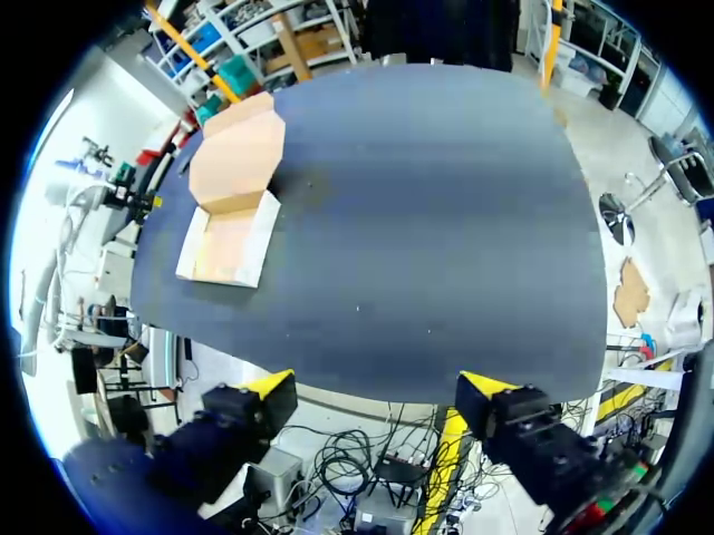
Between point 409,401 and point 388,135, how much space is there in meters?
0.390

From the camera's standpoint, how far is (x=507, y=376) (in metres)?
0.223

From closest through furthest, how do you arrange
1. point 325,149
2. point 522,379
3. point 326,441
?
point 522,379 → point 325,149 → point 326,441

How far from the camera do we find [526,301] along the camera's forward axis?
23.4cm

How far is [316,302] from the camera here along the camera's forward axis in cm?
29.0

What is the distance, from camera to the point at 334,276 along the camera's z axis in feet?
0.958

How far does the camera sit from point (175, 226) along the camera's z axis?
1.420ft

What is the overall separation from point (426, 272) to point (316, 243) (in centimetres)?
15.2

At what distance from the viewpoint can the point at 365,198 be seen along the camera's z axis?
307 mm

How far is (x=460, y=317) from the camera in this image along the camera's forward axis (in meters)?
0.249

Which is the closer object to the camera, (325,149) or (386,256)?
(386,256)

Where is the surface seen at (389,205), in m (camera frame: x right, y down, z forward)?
(0.022, -0.106, 0.296)

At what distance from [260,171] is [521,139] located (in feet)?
1.394

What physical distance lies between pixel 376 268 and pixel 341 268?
0.044 metres

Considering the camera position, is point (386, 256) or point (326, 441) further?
point (326, 441)

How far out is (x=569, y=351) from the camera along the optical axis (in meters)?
0.206

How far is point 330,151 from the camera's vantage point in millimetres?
346

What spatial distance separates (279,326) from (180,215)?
0.472m

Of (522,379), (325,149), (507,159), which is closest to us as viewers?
(522,379)

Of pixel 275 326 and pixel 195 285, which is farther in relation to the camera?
pixel 195 285

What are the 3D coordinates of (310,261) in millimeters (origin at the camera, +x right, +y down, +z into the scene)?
(-84, -33, 305)

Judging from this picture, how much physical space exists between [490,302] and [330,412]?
893mm

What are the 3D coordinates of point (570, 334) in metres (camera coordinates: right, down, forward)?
(0.246, 0.062, 0.210)
